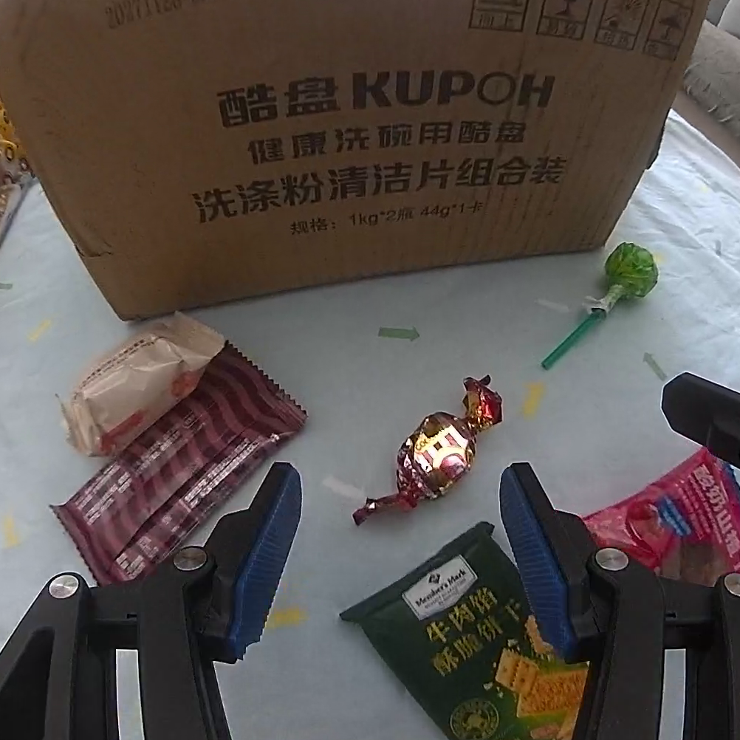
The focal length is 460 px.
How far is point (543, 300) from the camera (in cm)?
18.9
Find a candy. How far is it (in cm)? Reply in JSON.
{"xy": [436, 456], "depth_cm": 13.2}
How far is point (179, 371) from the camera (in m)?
0.135
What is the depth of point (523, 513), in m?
0.097
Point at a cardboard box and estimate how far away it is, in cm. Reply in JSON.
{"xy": [329, 86], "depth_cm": 11.0}
